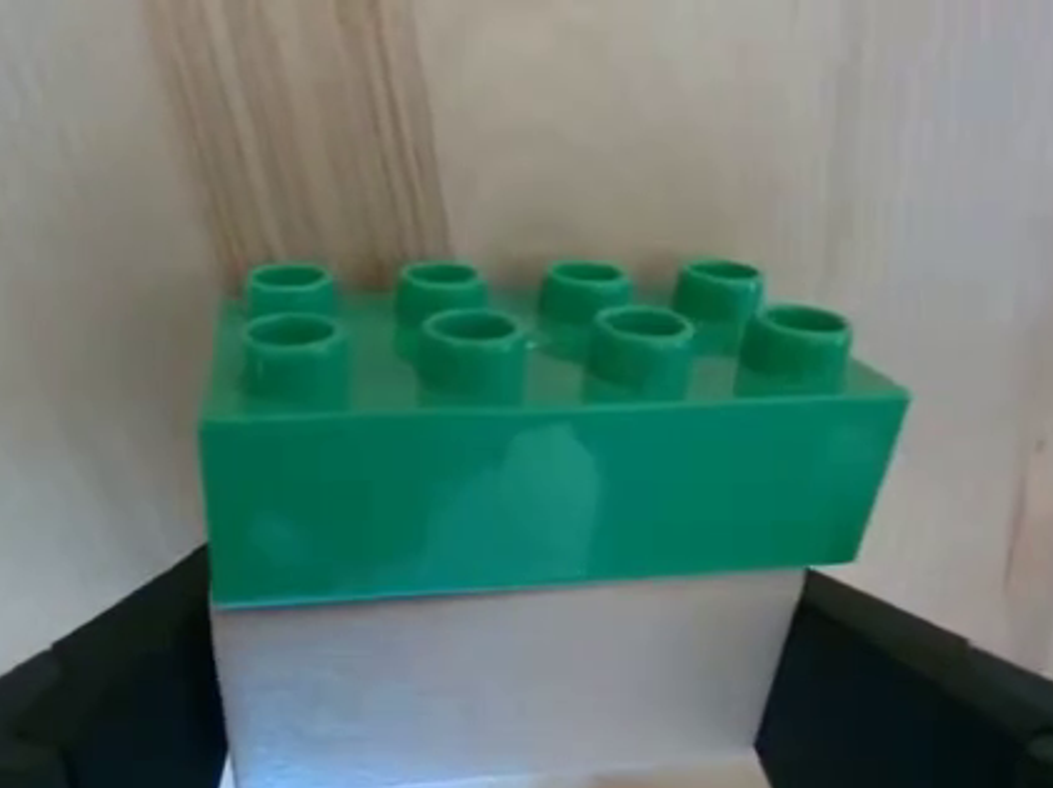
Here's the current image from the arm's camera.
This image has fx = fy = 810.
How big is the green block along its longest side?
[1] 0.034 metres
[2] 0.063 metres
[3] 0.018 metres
[2] 0.063 metres
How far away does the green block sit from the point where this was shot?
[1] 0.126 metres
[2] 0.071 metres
[2] 0.071 metres
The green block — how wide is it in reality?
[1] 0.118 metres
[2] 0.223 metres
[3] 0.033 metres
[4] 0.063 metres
[3] 0.033 metres
